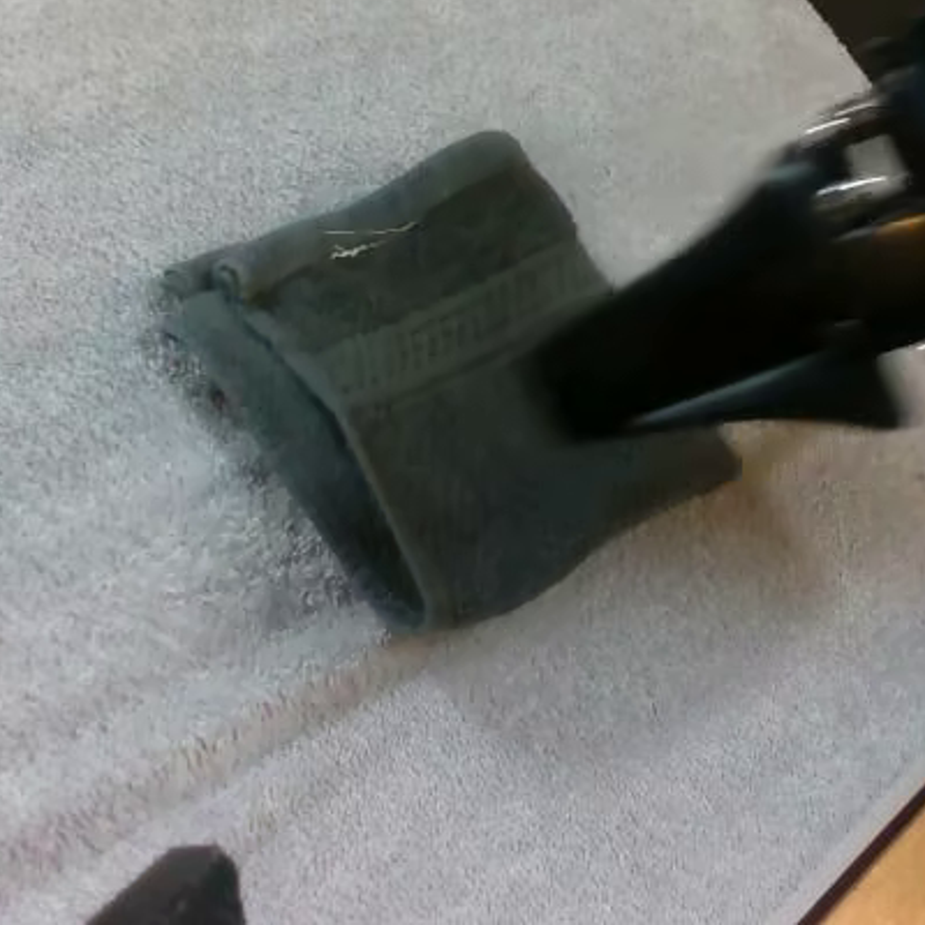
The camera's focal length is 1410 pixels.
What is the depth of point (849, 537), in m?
0.49
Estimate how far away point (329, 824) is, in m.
0.35
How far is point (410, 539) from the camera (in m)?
0.39
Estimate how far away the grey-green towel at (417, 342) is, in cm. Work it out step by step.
True size ≈ 12.9 cm
Endpoints: (329, 214), (572, 568)
Size in pixels = √((572 − 329)² + (568 − 214)²) = 429 px
Depth = focal length × true size / size in pixels = 1410 × 12.9 / 429 = 42.4 cm
